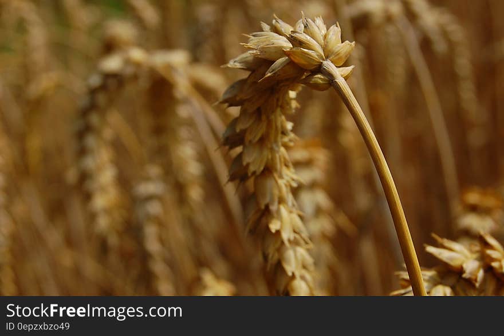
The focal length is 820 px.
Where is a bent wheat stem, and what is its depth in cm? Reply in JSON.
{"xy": [381, 174], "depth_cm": 21.9}
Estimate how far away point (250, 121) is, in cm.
24.7
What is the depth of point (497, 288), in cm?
25.5
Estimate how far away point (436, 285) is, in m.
0.254
